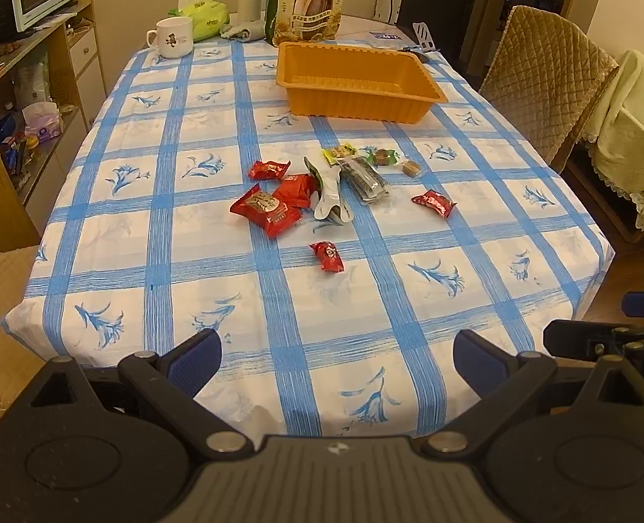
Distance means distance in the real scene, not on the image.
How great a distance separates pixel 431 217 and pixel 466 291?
0.375 feet

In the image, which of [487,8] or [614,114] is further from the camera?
[487,8]

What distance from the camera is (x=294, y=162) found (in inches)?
19.75

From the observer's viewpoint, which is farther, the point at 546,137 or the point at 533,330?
the point at 546,137

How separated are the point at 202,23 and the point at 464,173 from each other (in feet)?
2.38

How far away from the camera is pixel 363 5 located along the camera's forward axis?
4.438ft

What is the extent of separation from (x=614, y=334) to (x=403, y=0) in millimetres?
1349

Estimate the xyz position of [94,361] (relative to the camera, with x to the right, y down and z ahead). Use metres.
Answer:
(-0.214, 0.096, 0.301)

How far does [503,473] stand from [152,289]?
364 millimetres

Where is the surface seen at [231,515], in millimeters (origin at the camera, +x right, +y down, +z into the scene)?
(-13, 37, 45)

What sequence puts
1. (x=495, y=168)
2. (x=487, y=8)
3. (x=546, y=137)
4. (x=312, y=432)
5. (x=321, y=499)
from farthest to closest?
(x=487, y=8), (x=546, y=137), (x=495, y=168), (x=312, y=432), (x=321, y=499)

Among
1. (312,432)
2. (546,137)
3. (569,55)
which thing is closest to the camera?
(312,432)

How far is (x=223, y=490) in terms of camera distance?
0.05 metres

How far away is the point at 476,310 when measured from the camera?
1.235ft

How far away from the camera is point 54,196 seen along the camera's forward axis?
1003 mm

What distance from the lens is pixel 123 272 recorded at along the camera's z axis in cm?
36.3

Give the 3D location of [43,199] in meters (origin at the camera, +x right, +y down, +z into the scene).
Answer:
(-0.871, -0.177, 0.937)

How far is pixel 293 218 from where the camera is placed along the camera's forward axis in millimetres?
418

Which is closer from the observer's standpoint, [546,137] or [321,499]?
[321,499]

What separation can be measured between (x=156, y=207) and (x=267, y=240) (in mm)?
149

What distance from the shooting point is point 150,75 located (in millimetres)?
658

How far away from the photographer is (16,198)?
0.77m

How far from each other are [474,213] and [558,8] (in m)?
4.81
